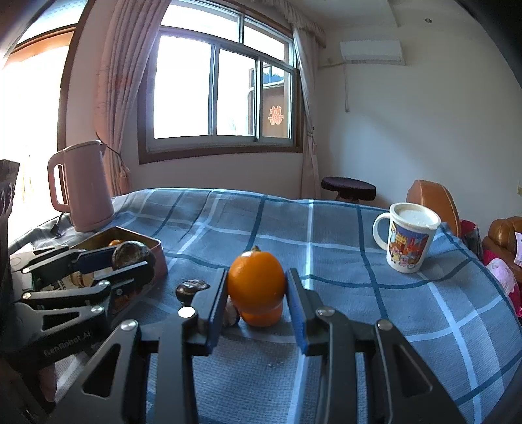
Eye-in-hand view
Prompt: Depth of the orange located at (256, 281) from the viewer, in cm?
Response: 10.5 cm

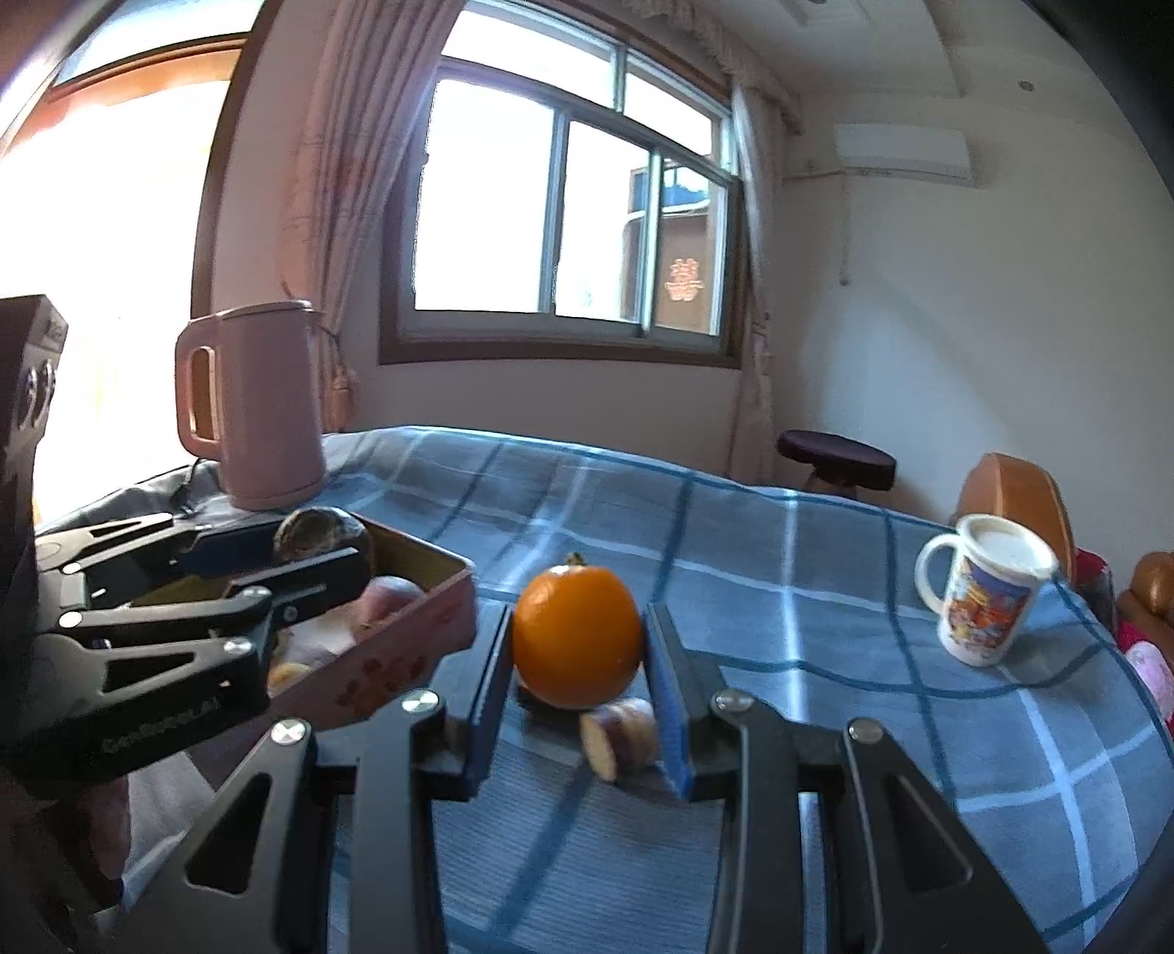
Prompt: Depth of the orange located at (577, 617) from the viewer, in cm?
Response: 10.6 cm

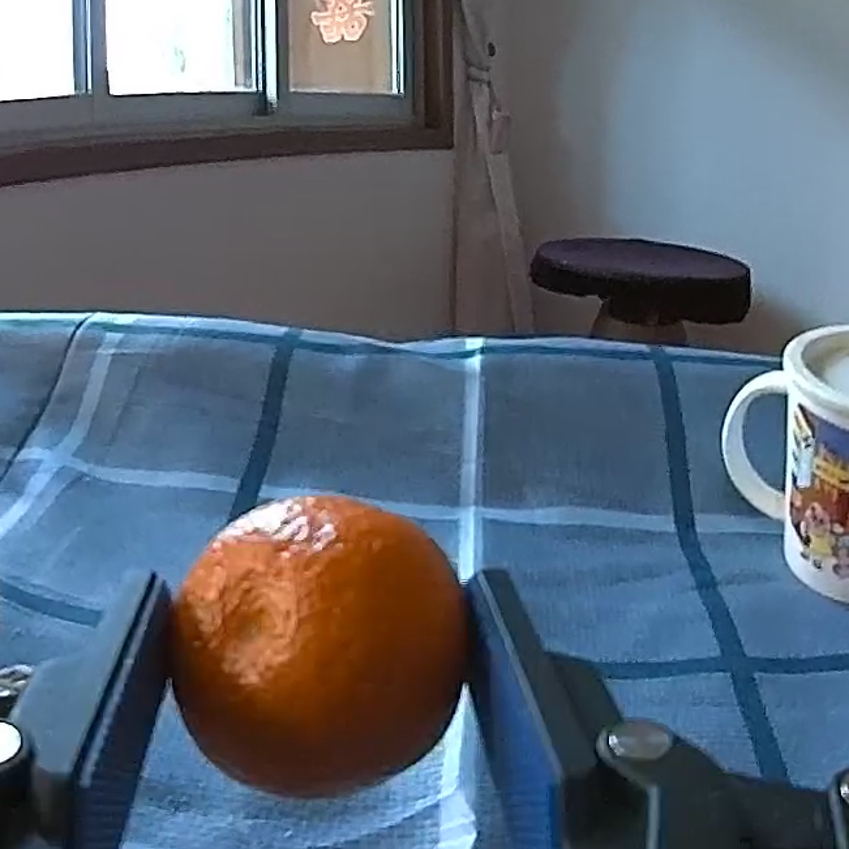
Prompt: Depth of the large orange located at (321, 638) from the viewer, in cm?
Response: 9.9 cm

